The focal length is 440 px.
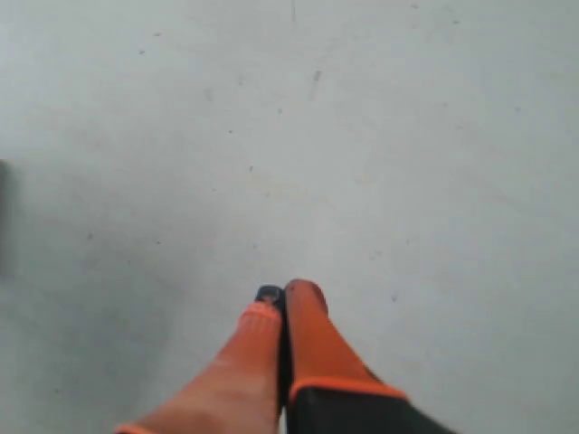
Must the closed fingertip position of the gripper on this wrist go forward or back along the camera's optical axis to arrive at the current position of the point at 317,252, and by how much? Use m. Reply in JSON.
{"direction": "forward", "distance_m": 0.204}

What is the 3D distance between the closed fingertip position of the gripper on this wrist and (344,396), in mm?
52

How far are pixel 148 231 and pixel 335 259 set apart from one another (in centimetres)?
13.5

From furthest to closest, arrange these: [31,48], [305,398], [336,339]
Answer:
[31,48] > [336,339] > [305,398]

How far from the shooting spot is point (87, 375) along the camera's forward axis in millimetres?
320

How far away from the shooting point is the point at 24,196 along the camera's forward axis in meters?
0.317

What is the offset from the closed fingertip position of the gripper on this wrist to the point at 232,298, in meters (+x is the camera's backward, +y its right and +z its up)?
(-0.202, -0.040, -0.040)

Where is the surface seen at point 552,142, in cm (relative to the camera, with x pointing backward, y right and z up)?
(-32.9, 19.3, 4.2)

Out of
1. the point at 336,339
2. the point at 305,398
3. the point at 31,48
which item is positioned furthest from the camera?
the point at 31,48

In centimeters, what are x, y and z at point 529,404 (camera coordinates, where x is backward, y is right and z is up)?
(-33.2, 17.8, -15.1)

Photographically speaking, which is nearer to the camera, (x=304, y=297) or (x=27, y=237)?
(x=304, y=297)

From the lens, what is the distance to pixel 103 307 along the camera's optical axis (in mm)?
320

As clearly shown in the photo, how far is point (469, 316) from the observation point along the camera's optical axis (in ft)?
1.080

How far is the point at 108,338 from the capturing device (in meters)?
0.320

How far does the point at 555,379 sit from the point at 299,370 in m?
0.337

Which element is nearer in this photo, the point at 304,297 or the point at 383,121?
the point at 304,297

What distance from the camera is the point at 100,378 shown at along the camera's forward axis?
0.320m

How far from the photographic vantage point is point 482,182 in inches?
12.88

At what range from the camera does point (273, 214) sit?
0.322m

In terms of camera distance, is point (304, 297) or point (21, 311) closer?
point (304, 297)

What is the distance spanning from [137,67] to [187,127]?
0.176ft

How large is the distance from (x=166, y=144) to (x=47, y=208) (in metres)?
0.094

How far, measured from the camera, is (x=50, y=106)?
12.42 inches

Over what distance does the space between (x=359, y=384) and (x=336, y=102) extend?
26.9 cm

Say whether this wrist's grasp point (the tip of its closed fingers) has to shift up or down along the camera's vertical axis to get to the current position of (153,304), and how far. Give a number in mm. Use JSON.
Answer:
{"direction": "down", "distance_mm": 43}

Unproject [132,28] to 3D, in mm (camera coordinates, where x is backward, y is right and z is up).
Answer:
(-315, -109, 120)

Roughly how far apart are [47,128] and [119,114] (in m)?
0.051
